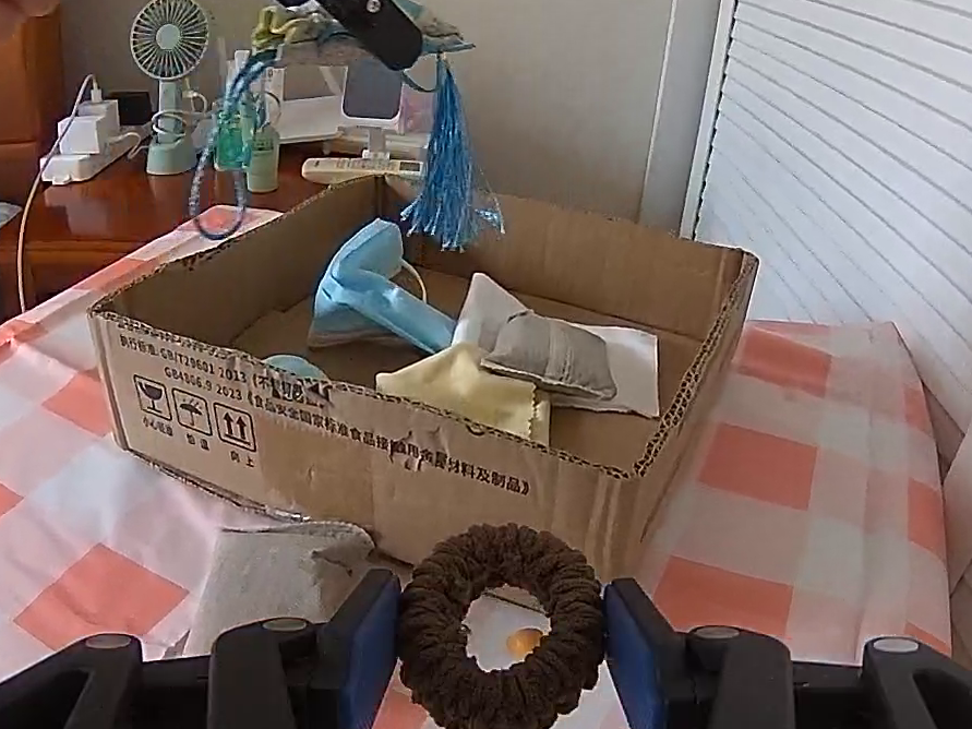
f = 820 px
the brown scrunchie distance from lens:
4.8 inches
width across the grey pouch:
2.3 inches
